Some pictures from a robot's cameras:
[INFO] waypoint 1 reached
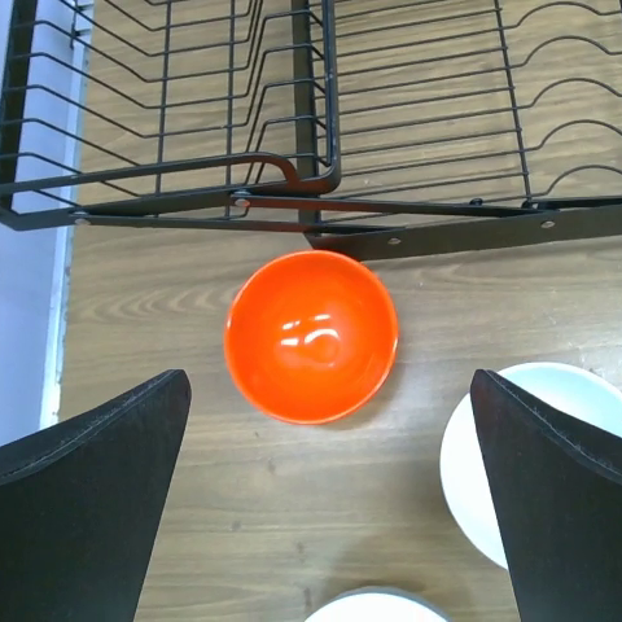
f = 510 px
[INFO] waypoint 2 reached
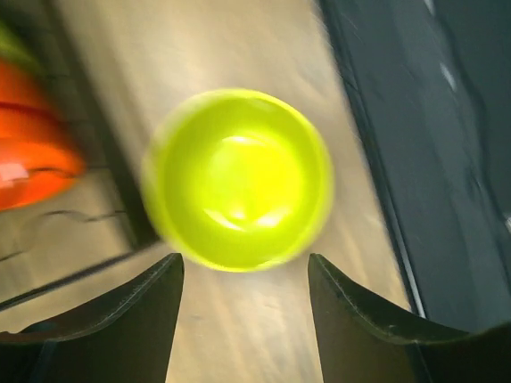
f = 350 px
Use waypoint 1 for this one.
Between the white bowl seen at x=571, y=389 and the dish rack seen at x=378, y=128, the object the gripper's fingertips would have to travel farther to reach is the dish rack.
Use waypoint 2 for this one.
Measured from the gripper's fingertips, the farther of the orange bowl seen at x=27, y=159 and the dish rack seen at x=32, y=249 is the dish rack.
